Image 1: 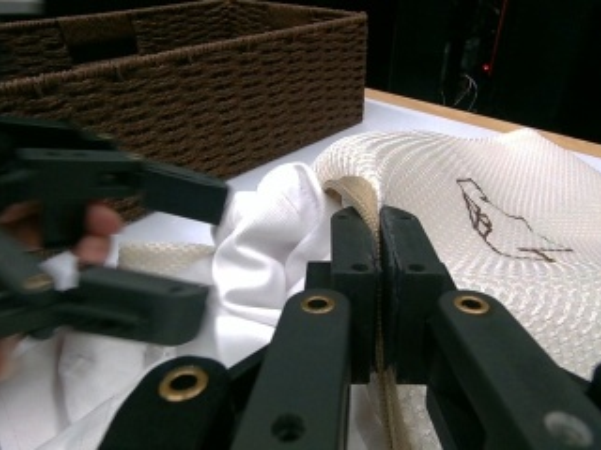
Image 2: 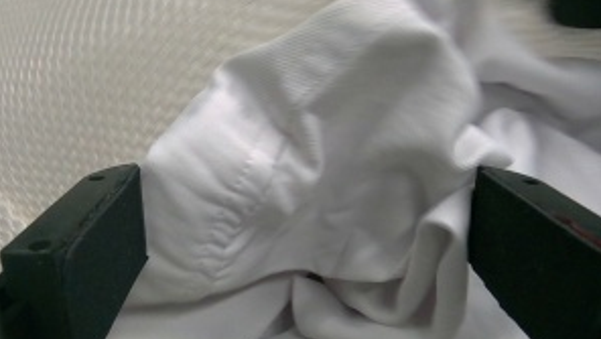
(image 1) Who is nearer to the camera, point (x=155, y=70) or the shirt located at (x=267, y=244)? The shirt located at (x=267, y=244) is the nearer one.
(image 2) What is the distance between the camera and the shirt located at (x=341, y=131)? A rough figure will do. It's 0.10 m away.
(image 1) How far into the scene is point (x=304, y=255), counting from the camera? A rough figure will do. It's 0.16 m away.
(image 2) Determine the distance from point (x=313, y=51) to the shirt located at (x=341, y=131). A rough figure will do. Around 0.02 m.
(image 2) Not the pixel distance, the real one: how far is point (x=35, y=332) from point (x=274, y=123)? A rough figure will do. Looks like 0.06 m.
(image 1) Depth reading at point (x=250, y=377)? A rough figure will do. I'd estimate 0.07 m.
